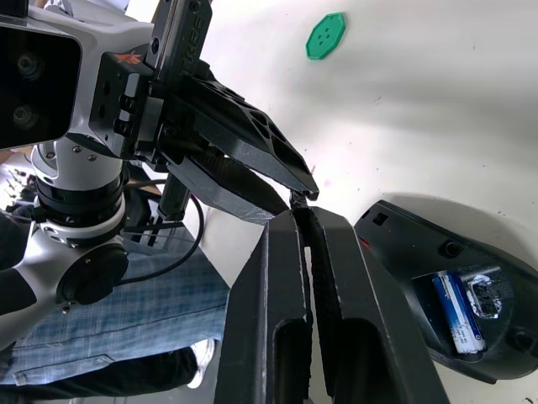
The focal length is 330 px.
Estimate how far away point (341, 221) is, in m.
0.081
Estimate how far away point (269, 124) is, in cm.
12.4
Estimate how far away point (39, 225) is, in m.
0.281
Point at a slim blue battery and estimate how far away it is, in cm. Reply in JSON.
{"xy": [458, 310], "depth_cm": 14.5}
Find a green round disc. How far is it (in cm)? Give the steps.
Location: (325, 36)
Opposite edges: (307, 55), (345, 17)
Size in the image = sqrt((345 - 307)^2 + (55 - 17)^2) = 54 px
Actual size: about 4.6 cm
Distance = focal length * actual size / size in the image = 330 * 4.6 / 54 = 28.1 cm
